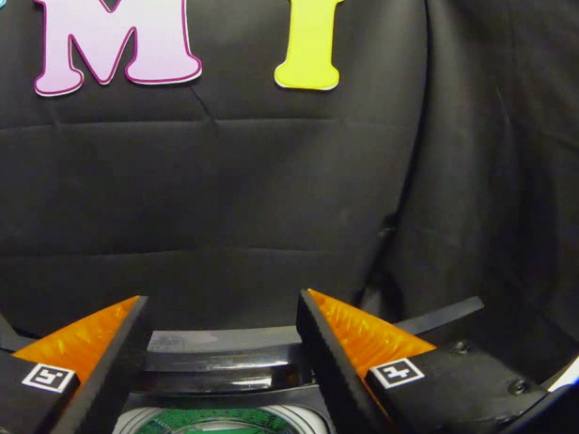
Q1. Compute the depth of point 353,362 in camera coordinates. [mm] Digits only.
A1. 98

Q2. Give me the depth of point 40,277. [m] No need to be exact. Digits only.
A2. 0.62

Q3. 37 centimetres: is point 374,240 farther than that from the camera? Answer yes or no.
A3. yes

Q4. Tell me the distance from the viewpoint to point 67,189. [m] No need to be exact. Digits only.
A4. 0.55

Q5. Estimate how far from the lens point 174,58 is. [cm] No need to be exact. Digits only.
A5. 50

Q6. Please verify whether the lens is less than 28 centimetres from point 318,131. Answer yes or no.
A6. no

